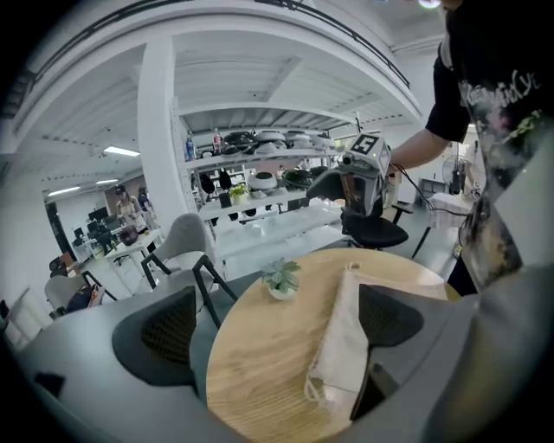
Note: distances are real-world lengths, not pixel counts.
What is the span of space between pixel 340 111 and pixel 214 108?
11.115 ft

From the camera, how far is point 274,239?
1.358 m

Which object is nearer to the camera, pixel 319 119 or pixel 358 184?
pixel 358 184

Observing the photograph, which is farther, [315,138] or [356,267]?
[315,138]

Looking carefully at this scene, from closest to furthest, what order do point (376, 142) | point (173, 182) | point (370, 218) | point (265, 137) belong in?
point (376, 142) → point (173, 182) → point (265, 137) → point (370, 218)

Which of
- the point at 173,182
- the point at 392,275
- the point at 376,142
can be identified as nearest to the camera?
the point at 376,142

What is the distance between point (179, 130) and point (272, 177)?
924 millimetres

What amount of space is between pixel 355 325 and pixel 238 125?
1824 millimetres

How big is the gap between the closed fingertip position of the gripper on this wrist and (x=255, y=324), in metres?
0.199

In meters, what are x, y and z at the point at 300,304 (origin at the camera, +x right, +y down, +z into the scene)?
(0.047, 0.180, 0.259)

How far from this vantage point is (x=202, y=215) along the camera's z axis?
3.310 feet

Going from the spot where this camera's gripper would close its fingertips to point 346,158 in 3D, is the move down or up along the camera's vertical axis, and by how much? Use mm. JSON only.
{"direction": "up", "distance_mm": 197}

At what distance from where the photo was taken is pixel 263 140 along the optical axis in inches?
42.00

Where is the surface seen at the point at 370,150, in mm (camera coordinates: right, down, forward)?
(182, -145, 211)

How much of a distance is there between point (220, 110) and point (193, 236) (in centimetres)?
98.0

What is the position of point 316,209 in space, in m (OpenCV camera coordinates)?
(0.567, -0.207, 1.970)

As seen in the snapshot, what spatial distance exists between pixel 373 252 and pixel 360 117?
489.6 centimetres

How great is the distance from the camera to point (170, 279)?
703 millimetres

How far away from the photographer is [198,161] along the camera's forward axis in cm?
82.8

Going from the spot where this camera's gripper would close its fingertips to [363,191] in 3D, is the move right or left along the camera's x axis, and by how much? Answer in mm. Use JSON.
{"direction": "right", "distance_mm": 156}

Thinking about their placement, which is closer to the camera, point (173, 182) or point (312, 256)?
point (312, 256)

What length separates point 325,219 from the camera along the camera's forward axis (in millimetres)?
1586

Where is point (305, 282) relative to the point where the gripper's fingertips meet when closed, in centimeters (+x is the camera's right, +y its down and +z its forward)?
(6.0, 9.9, 20.6)

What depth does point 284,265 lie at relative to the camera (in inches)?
11.05

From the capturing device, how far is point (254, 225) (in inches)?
68.52

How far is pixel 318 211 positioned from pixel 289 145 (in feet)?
3.380

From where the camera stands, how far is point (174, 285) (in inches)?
25.53
